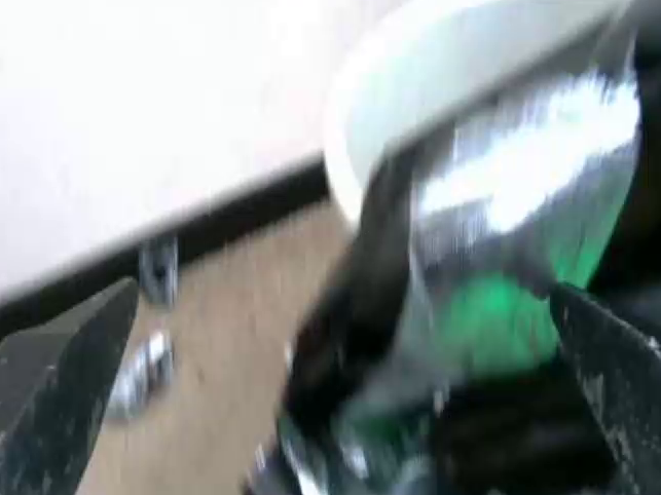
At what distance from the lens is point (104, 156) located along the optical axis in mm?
542

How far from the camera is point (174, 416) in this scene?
50.2 cm

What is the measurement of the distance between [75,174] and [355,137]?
15.28 inches

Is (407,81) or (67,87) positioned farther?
(67,87)

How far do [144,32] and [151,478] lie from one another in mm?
330

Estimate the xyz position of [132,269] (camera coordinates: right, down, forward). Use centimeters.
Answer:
(-24.5, 2.1, 61.1)

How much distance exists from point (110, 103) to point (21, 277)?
19.2cm

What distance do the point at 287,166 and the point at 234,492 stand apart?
0.32 meters

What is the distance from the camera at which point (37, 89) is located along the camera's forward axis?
485 millimetres

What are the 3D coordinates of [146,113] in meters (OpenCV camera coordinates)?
(-0.198, -0.108, 0.542)

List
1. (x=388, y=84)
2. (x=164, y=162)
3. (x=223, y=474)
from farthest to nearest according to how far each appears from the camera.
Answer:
(x=164, y=162) > (x=223, y=474) > (x=388, y=84)

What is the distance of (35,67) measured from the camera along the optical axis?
476 mm

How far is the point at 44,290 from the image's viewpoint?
576 mm

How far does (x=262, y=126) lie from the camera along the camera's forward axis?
609 mm

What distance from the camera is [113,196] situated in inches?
22.31

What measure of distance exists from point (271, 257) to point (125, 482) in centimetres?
26.4

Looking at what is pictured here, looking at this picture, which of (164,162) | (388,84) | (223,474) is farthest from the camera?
(164,162)

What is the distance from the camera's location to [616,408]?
102 millimetres

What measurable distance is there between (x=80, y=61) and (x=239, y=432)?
315 mm

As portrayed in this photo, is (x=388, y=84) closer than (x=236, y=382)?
Yes

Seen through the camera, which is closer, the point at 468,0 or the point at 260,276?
the point at 468,0

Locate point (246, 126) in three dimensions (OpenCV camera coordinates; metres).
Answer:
(-0.099, -0.106, 0.600)

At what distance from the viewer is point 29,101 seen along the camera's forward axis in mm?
486
